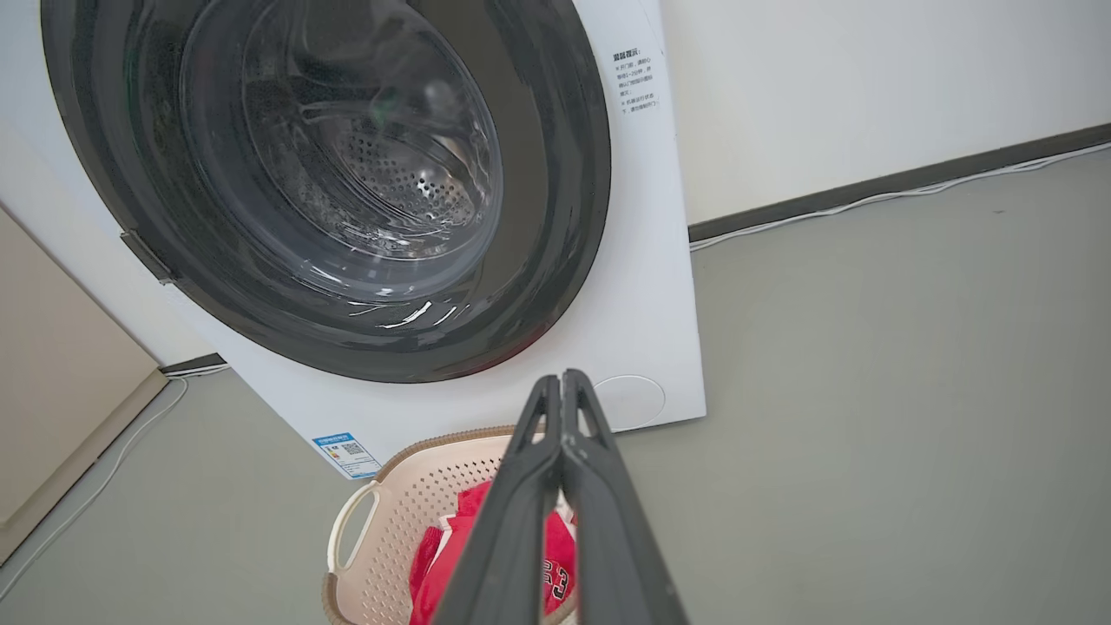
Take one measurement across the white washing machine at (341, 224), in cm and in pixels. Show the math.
True span ≈ 59.8 cm
Edges: (128, 248), (681, 186)
Span in the image = √((681 − 128)² + (248 − 186)²) = 556 px
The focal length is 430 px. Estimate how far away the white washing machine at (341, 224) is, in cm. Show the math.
Distance from the camera = focal length × true span ÷ span in the image = 430 × 59.8 ÷ 556 = 46.2 cm
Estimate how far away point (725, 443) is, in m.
0.64
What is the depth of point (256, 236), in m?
0.49
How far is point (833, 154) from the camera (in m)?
0.98
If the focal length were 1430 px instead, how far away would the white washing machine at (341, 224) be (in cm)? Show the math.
Distance from the camera = focal length × true span ÷ span in the image = 1430 × 59.8 ÷ 556 = 153.8 cm
